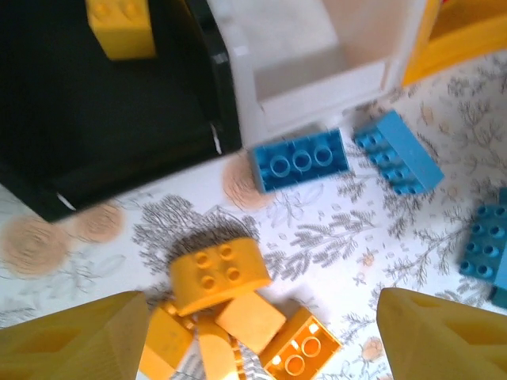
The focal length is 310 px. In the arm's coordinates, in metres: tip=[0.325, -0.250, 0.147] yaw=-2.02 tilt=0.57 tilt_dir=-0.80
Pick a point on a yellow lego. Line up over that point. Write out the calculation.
Yellow lego: at (210, 276)
Where the gripper would land: (226, 258)
Error right in the picture ≈ -0.010 m
Error up in the picture ≈ -0.010 m
Picture right, in the arm's axes = (cos(yaw), sin(yaw)) = (cos(-2.02), sin(-2.02)) = (-0.434, -0.901)
Picture up, in the arm's axes = (-sin(yaw), cos(yaw)) = (0.901, -0.434)
Move = error right * picture right + error up * picture up = -0.010 * (-0.434, -0.901) + (-0.010) * (0.901, -0.434) = (-0.005, 0.013) m
New position = tip + move = (0.325, -0.250) + (-0.005, 0.013) = (0.320, -0.237) m
Distance to move = sqrt((-0.005)^2 + 0.013^2) = 0.014 m
Lined up already (within 0.02 m)? 0.014 < 0.02, so yes
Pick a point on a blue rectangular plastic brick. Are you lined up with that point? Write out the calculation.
Blue rectangular plastic brick: at (394, 150)
Where the gripper would land: (226, 258)
Error right in the picture ≈ 0.118 m
Error up in the picture ≈ 0.070 m
Picture right, in the arm's axes = (cos(yaw), sin(yaw)) = (cos(-2.02), sin(-2.02)) = (-0.434, -0.901)
Picture up, in the arm's axes = (-sin(yaw), cos(yaw)) = (0.901, -0.434)
Move = error right * picture right + error up * picture up = 0.118 * (-0.434, -0.901) + 0.070 * (0.901, -0.434) = (0.012, -0.137) m
New position = tip + move = (0.325, -0.250) + (0.012, -0.137) = (0.337, -0.387) m
Distance to move = sqrt(0.012^2 + (-0.137)^2) = 0.138 m
Lined up (within 0.02 m)? 0.138 >= 0.02, so no
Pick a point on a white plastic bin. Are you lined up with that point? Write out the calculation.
White plastic bin: at (310, 59)
Where the gripper would land: (226, 258)
Error right in the picture ≈ 0.069 m
Error up in the picture ≈ 0.145 m
Picture right, in the arm's axes = (cos(yaw), sin(yaw)) = (cos(-2.02), sin(-2.02)) = (-0.434, -0.901)
Picture up, in the arm's axes = (-sin(yaw), cos(yaw)) = (0.901, -0.434)
Move = error right * picture right + error up * picture up = 0.069 * (-0.434, -0.901) + 0.145 * (0.901, -0.434) = (0.101, -0.125) m
New position = tip + move = (0.325, -0.250) + (0.101, -0.125) = (0.426, -0.375) m
Distance to move = sqrt(0.101^2 + (-0.125)^2) = 0.161 m
Lined up (within 0.02 m)? 0.161 >= 0.02, so no
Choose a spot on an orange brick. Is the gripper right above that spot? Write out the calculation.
Orange brick: at (249, 317)
Where the gripper would land: (226, 258)
Error right in the picture ≈ 0.016 m
Error up in the picture ≈ -0.041 m
Picture right, in the arm's axes = (cos(yaw), sin(yaw)) = (cos(-2.02), sin(-2.02)) = (-0.434, -0.901)
Picture up, in the arm's axes = (-sin(yaw), cos(yaw)) = (0.901, -0.434)
Move = error right * picture right + error up * picture up = 0.016 * (-0.434, -0.901) + (-0.041) * (0.901, -0.434) = (-0.044, 0.003) m
New position = tip + move = (0.325, -0.250) + (-0.044, 0.003) = (0.281, -0.247) m
Distance to move = sqrt((-0.044)^2 + 0.003^2) = 0.044 m
Lined up (within 0.02 m)? 0.044 >= 0.02, so no
